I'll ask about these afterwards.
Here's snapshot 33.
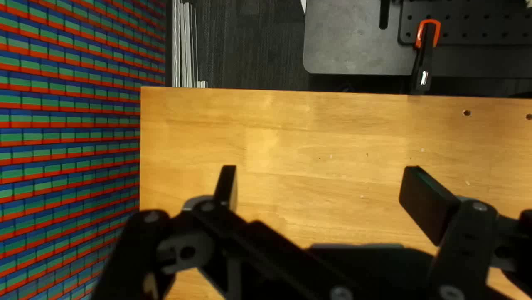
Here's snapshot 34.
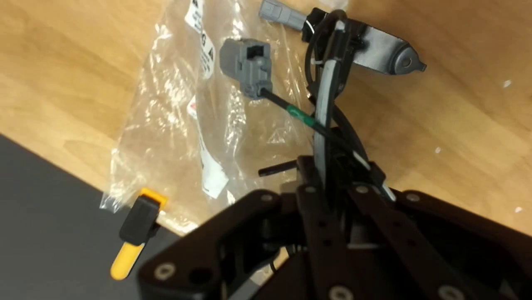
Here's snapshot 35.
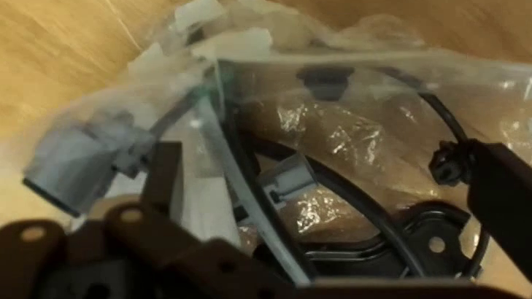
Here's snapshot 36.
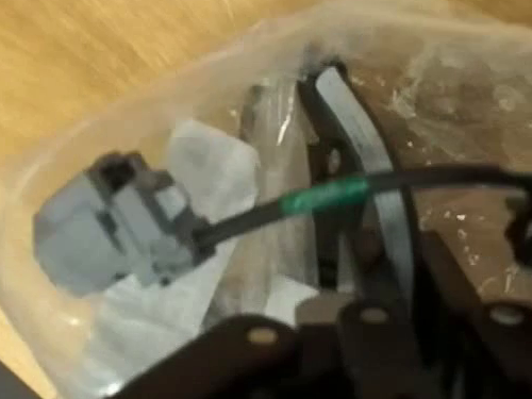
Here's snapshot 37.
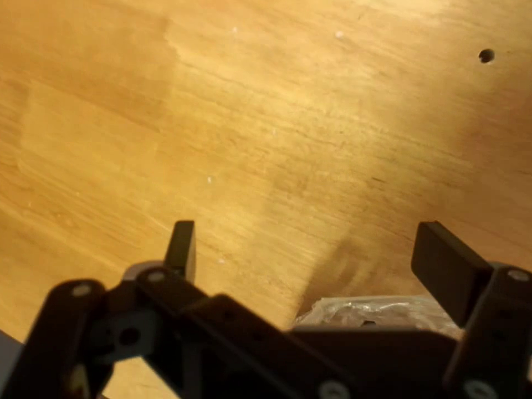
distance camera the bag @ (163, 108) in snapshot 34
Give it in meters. 0.307m
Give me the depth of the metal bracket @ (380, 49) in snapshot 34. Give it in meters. 0.220m
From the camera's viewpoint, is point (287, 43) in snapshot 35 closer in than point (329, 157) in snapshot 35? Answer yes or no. yes
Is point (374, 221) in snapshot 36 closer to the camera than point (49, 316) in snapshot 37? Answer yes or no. no
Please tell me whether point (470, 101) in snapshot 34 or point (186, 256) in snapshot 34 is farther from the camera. point (470, 101) in snapshot 34
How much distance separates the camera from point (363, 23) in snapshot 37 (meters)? 0.316m
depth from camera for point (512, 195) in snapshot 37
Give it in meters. 0.306m
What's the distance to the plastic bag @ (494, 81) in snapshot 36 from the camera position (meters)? 0.223m
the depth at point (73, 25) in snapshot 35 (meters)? 0.226m
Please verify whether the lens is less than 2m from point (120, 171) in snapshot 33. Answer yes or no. yes
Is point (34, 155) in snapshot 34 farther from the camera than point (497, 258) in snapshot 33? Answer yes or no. yes
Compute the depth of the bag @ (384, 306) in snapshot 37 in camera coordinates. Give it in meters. 0.341m
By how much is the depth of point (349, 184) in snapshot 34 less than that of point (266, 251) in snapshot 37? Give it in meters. 0.229m
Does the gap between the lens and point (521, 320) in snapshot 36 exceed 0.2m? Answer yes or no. no
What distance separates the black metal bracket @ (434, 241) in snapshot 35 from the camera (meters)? 0.252m
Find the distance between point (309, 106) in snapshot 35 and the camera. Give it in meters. 0.234m
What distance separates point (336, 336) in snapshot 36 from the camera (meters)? 0.127m
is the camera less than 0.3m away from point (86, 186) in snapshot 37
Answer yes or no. no
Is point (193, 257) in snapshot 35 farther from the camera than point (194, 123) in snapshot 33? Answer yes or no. no
